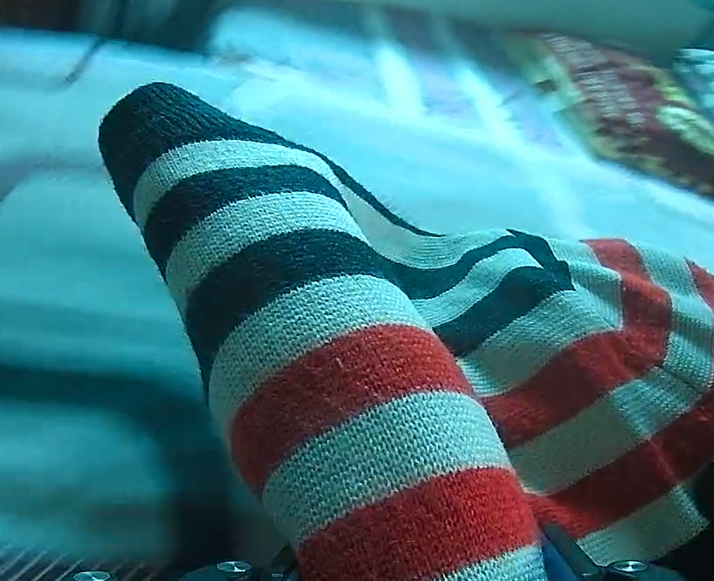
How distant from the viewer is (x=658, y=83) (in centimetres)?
157.1

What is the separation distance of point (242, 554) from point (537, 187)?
344 millimetres

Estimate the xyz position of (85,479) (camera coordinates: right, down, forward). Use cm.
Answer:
(-9.9, 6.4, 21.3)

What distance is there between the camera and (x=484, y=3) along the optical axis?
5.828 feet

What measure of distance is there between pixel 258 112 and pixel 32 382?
23.8cm

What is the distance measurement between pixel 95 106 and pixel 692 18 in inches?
84.63

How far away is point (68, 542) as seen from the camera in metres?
0.194

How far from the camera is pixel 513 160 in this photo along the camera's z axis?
0.479 meters

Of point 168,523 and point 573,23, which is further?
point 573,23

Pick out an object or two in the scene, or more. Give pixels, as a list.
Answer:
- small knitted garment (398, 407)

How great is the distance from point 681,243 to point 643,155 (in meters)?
0.968

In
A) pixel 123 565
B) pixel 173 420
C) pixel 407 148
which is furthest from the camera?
pixel 407 148

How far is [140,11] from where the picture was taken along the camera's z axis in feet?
4.844

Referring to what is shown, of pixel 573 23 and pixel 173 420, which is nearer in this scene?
pixel 173 420

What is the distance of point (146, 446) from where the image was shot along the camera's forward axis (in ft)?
0.748

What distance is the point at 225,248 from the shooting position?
0.150 m

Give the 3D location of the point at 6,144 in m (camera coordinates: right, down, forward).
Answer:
(-0.191, -0.085, 0.312)

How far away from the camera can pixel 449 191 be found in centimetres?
40.8
